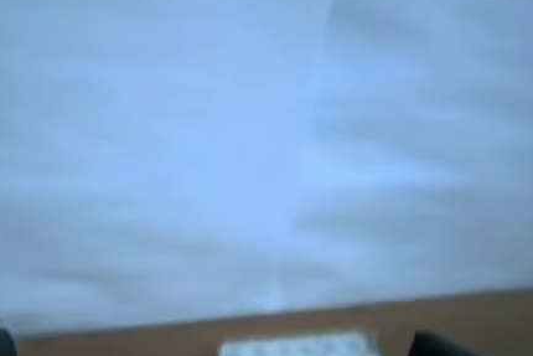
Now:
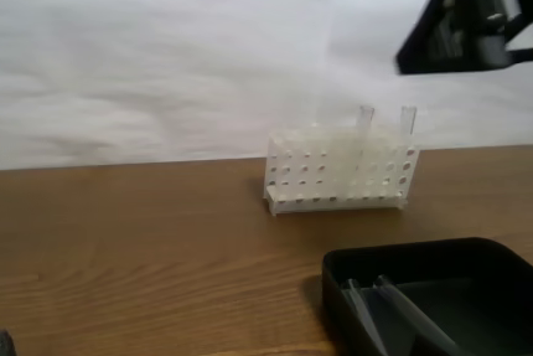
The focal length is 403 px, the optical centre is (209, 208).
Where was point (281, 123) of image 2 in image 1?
[238, 288]
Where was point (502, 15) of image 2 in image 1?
out of view
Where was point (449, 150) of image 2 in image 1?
[412, 302]
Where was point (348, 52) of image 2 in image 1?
[309, 224]
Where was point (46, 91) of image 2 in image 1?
out of view
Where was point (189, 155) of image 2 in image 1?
[137, 321]
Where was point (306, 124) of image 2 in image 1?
[264, 287]
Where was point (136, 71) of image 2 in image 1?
[77, 251]
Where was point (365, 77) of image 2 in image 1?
[326, 244]
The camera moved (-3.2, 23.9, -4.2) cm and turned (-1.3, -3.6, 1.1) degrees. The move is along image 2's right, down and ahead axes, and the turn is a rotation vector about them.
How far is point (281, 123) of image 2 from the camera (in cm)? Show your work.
Same point in image 1: (238, 288)
Lens distortion: small
Without the rotation = (238, 288) rotated by (1.3, 3.6, -1.1) degrees = (265, 278)
Parallax in y = 278 - 123 = 155 px
Pixels from centre = 278 - 208 = 70 px
Depth = (focal length · move down - pixels from centre · move ahead) / parallax = (403 · 23.9 - 70 · (-4.2)) / 155 = (9631.7 - (-294)) / 155 = 9925.7 / 155 = 64.0 cm
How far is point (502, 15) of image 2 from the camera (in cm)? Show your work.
Same point in image 1: out of view, so can't triangulate
Depth ≈ 22.0 cm
